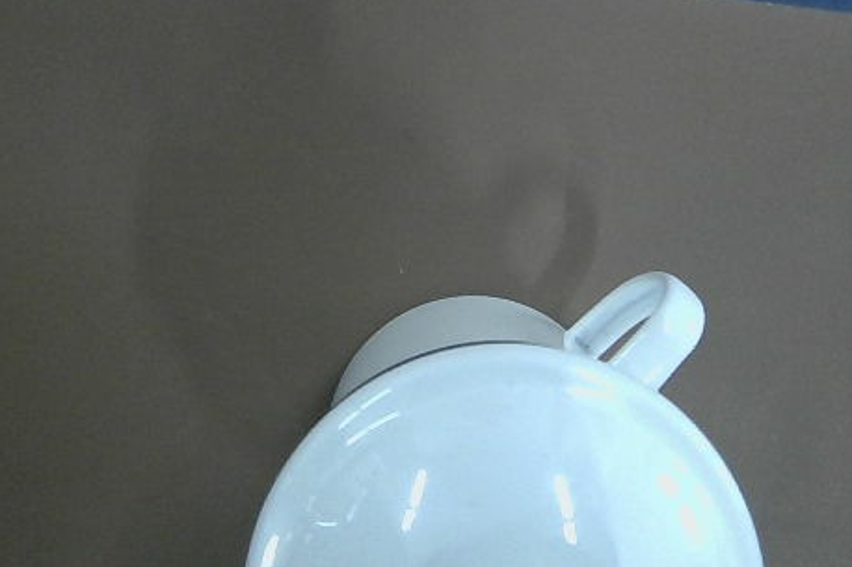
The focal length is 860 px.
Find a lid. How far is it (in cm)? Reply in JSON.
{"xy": [492, 474], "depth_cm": 17.8}
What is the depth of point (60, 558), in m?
0.299
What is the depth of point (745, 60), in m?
0.299
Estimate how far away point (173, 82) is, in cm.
29.3
